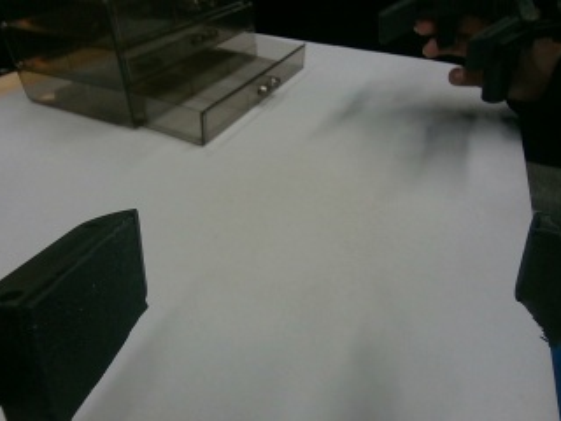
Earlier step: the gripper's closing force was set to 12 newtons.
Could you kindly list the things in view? A smoky plastic drawer unit, a white tabletop, dark gripper jaws, and someone's fingers by a dark device are in view.
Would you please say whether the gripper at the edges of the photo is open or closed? Open
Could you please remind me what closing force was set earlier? 12 newtons
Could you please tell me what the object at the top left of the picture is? A translucent drawer unit
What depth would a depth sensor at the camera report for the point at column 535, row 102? 0.36 meters
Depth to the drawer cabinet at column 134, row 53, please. 0.32 meters
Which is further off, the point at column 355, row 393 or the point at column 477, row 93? the point at column 477, row 93
